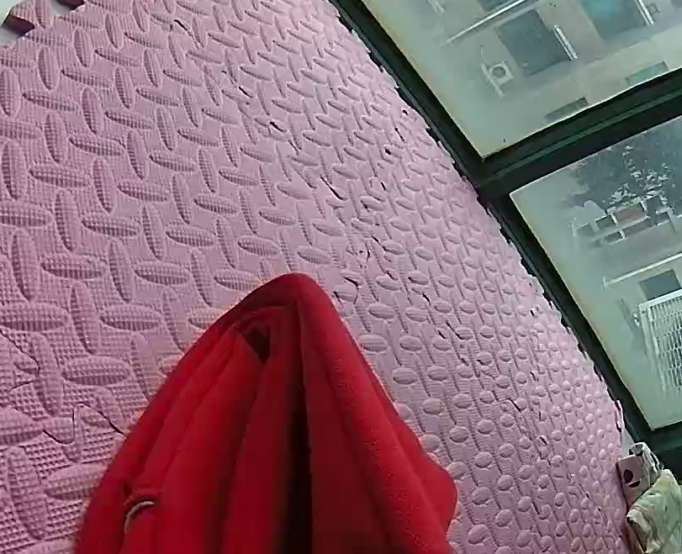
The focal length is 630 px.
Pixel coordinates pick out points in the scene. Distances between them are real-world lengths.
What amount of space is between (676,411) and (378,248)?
790 mm

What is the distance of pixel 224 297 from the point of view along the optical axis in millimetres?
353

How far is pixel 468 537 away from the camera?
1.422 feet

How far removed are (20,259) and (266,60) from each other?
0.320 m

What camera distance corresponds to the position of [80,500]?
0.227 m

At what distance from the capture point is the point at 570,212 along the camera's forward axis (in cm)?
84.1

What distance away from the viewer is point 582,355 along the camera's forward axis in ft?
2.926

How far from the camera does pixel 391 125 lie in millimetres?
659

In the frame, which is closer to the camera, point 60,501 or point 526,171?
point 60,501

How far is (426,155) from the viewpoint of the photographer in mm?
707

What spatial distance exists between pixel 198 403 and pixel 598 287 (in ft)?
2.558

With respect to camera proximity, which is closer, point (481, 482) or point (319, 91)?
point (481, 482)

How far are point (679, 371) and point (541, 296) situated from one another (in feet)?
1.118

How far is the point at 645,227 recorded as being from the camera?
0.820 meters

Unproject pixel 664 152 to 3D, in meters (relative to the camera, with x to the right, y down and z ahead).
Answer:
(0.417, -0.186, 0.746)

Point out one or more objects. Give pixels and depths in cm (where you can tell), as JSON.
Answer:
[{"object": "red knit sweater", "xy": [252, 464]}, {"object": "pink foam mat", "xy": [84, 170], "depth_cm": 31.4}]

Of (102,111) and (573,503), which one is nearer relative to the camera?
(102,111)

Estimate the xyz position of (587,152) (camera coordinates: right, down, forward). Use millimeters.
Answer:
(304, -170, 746)
